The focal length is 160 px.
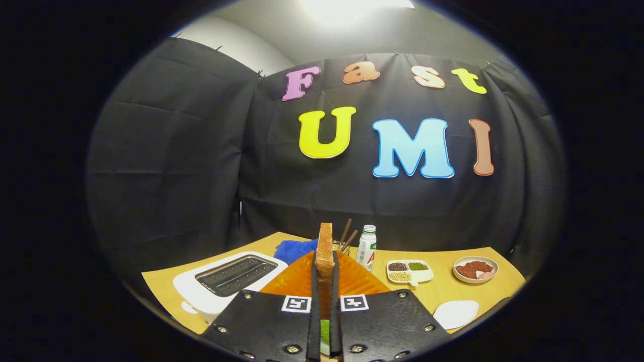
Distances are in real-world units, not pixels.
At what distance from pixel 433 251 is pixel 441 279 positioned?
0.833ft

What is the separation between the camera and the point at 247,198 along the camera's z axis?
99.4 cm

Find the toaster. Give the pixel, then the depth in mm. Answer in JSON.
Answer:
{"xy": [227, 281], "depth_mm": 186}

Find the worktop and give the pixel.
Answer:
[447, 292]

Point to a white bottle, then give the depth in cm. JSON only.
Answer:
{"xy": [366, 245], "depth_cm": 45.3}

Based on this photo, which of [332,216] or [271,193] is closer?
[332,216]

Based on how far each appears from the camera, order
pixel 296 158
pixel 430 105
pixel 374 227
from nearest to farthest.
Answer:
pixel 374 227
pixel 430 105
pixel 296 158

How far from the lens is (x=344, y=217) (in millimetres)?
746

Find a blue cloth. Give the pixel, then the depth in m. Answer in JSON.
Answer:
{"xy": [297, 249], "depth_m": 0.527}

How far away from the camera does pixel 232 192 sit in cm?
99.0

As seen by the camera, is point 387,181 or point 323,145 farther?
point 323,145

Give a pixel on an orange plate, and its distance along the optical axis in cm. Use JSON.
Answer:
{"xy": [355, 281], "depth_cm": 8.7}

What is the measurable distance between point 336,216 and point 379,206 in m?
0.208

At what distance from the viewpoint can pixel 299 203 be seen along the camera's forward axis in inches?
33.09

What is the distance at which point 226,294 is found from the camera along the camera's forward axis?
155mm

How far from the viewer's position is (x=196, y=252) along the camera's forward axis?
70.3 centimetres

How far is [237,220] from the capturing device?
3.429 ft

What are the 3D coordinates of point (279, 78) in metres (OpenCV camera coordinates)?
(-0.359, -0.935, 0.935)

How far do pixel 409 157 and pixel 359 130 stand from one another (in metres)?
0.272

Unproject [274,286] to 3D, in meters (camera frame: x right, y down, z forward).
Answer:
(-0.033, 0.070, 0.080)

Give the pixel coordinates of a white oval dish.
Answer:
(455, 313)

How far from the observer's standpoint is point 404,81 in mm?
620

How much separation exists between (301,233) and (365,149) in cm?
58.5
